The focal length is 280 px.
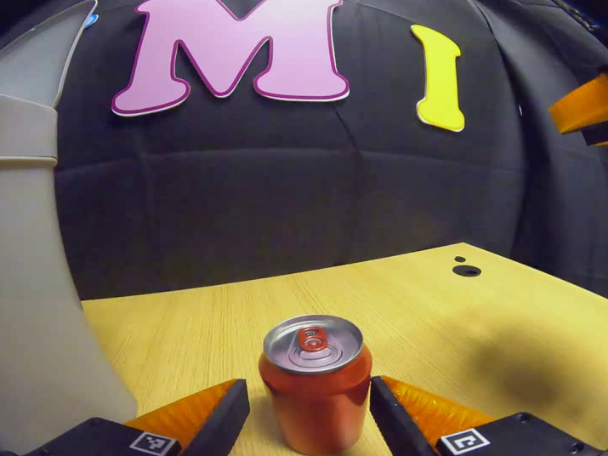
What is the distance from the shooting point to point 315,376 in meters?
0.113

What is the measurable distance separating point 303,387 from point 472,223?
2.166 feet

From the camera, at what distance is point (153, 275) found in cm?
42.0

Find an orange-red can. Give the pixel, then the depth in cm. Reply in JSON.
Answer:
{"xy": [316, 397], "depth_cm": 10.9}

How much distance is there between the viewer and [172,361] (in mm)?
258

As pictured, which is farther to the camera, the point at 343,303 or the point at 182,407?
the point at 343,303

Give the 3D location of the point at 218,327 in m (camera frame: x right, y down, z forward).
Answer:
(-0.118, 0.151, 0.336)

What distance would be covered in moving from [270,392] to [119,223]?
389 millimetres

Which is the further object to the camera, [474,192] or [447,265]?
[474,192]

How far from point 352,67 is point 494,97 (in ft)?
1.344

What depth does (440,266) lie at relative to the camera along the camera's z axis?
1.654 ft

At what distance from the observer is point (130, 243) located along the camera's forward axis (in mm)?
386

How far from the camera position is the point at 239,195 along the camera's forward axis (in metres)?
0.413

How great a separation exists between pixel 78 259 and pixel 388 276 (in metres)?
0.572

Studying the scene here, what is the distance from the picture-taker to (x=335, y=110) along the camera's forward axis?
0.403 metres

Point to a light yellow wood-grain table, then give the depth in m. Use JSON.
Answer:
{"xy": [446, 325], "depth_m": 0.308}

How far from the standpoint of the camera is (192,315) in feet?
1.205

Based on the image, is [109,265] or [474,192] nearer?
[109,265]

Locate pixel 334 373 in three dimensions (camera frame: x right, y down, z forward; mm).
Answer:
(15, 79, 114)
